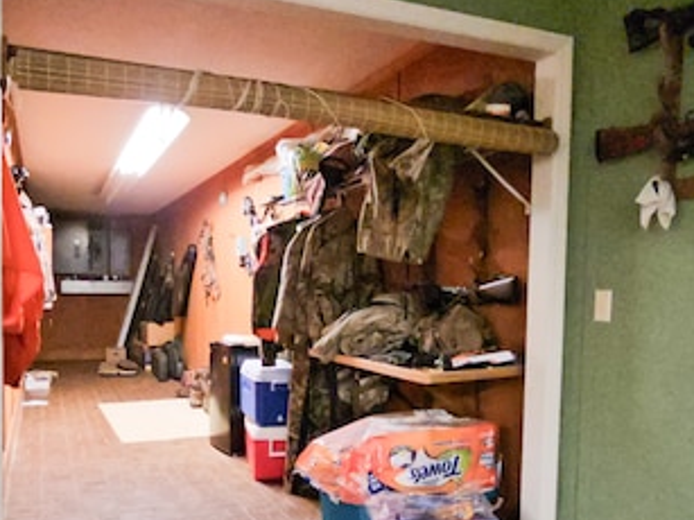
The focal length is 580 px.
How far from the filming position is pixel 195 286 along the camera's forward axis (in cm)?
754

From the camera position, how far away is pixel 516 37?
2.30 meters

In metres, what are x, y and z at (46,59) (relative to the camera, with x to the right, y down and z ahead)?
(-0.85, -0.56, 1.61)

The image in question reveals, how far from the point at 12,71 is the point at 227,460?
11.2ft

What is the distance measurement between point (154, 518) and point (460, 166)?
8.33ft

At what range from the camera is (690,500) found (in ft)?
6.28

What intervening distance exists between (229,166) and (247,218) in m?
0.98

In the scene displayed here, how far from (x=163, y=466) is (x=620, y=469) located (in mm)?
3121

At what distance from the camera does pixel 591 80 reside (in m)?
2.38

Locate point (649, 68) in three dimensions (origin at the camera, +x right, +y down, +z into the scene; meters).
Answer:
(1.04, -0.65, 2.16)

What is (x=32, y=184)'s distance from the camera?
7.25m

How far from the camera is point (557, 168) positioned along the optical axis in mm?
2376

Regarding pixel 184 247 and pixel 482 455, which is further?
pixel 184 247

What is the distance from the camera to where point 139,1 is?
2.65 meters

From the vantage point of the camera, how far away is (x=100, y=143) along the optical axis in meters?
5.15

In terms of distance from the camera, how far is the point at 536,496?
234cm

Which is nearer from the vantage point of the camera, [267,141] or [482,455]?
[482,455]

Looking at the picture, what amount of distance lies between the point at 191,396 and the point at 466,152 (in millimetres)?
4777

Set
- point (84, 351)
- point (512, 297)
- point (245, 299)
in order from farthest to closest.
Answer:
point (84, 351), point (245, 299), point (512, 297)

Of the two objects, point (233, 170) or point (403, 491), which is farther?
point (233, 170)

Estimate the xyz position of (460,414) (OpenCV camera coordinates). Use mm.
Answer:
(567, 802, 2953)

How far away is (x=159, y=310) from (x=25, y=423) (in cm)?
344

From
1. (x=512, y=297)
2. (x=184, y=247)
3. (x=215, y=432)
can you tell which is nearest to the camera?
(x=512, y=297)
